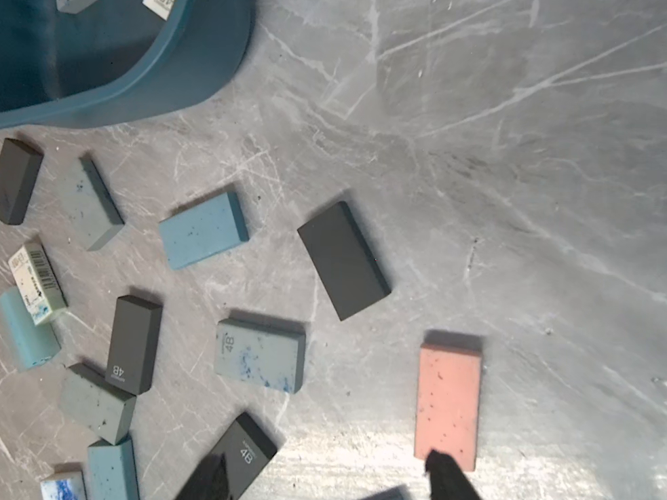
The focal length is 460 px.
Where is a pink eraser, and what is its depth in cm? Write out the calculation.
Position in the image: (448, 367)
Opposite edges: (417, 406), (477, 410)
Span in pixels = sqrt((477 - 417)^2 + (410 - 406)^2) = 60 px
Actual span: about 2.4 cm
Distance = focal length * actual span / span in pixels = 460 * 2.4 / 60 = 18.4 cm
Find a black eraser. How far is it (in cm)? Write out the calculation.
Position in the image: (18, 157)
Opposite edges: (1, 220), (25, 143)
Span in pixels = sqrt((25 - 1)^2 + (220 - 143)^2) = 81 px
Actual span: about 4.7 cm
Distance = focal length * actual span / span in pixels = 460 * 4.7 / 81 = 26.7 cm
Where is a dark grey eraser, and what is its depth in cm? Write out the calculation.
Position in the image: (136, 327)
Opposite edges: (126, 391), (140, 298)
Span in pixels = sqrt((140 - 126)^2 + (391 - 298)^2) = 94 px
Actual span: about 4.8 cm
Distance = focal length * actual span / span in pixels = 460 * 4.8 / 94 = 23.5 cm
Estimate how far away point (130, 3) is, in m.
0.253
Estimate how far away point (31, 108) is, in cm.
19.1
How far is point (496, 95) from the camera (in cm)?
19.0
